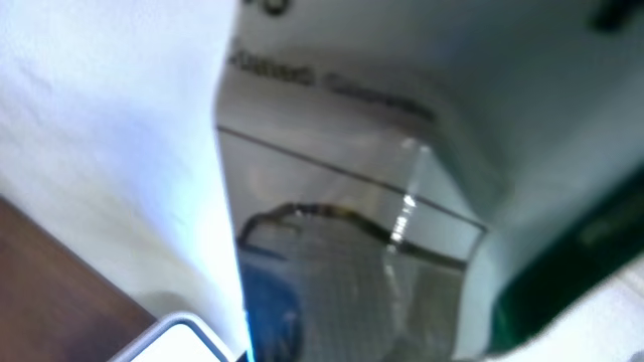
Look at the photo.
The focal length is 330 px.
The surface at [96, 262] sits 14.6 in from the camera.
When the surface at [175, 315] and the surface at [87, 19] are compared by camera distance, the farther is the surface at [175, 315].
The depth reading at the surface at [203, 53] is 9.8 in.
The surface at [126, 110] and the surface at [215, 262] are 6.4 in apart.
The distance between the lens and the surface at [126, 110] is 11.3 in.
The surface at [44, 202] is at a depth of 14.1 in.
